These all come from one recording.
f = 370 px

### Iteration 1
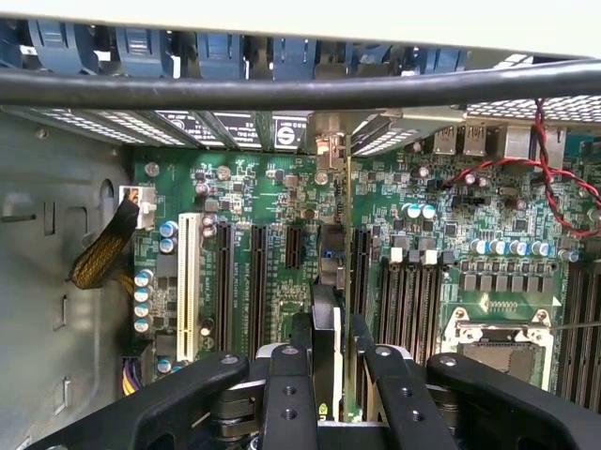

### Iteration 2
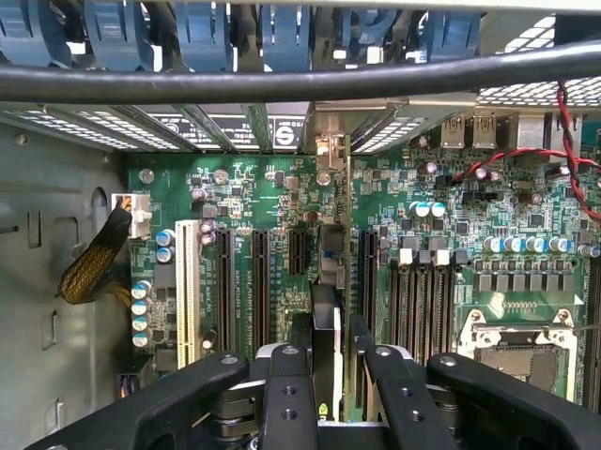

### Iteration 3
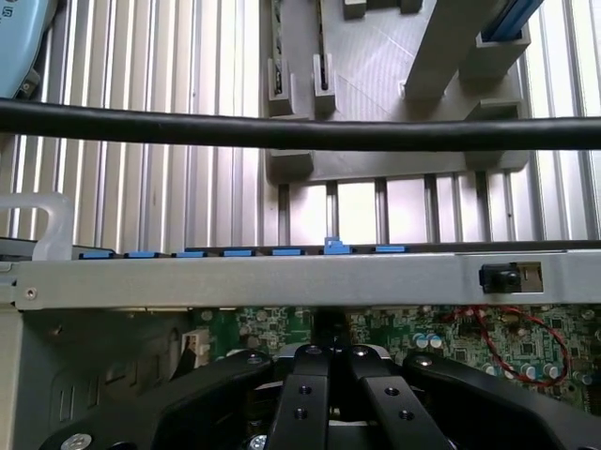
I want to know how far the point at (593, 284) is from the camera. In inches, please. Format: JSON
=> {"value_in": 4.6}
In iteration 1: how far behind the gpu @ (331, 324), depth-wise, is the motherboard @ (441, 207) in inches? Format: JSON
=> {"value_in": 3.7}
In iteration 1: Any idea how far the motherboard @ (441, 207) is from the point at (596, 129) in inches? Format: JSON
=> {"value_in": 3.6}
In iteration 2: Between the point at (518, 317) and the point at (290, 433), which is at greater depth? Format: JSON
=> {"value": "point at (518, 317)"}
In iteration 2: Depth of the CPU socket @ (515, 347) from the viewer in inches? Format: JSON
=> {"value_in": 8.7}
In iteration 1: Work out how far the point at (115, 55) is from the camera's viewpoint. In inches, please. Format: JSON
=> {"value_in": 4.1}
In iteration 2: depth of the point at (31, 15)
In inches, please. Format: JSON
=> {"value_in": 3.2}
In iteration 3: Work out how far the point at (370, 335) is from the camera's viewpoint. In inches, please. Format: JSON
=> {"value_in": 10.5}
